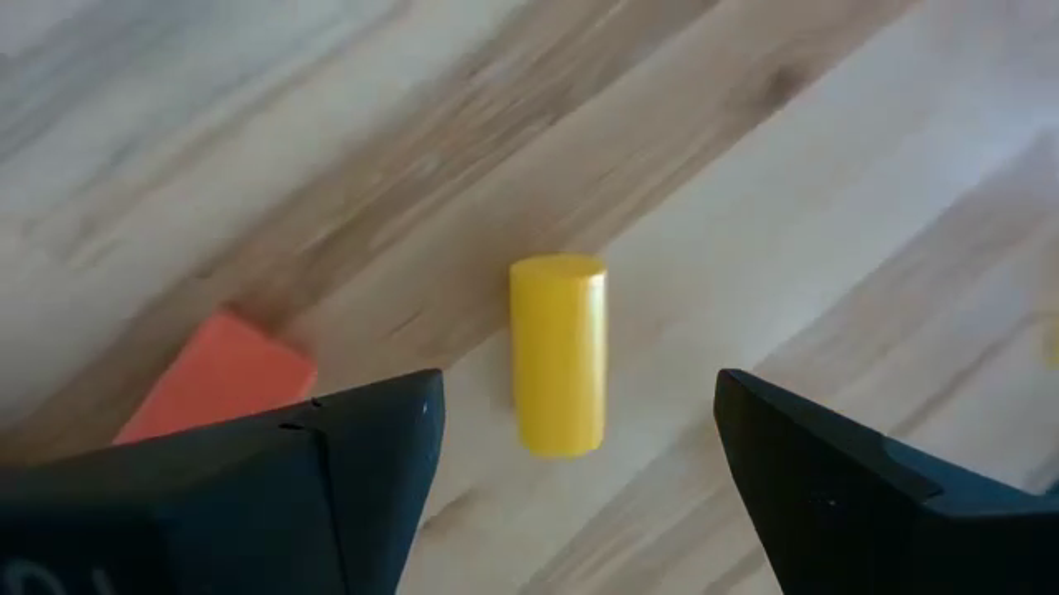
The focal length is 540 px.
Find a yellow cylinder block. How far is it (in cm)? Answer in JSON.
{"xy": [556, 351], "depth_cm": 16.2}
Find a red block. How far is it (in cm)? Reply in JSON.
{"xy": [217, 372], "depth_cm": 13.3}
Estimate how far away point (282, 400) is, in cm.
14.0
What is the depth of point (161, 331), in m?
0.15
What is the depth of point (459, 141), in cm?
16.1
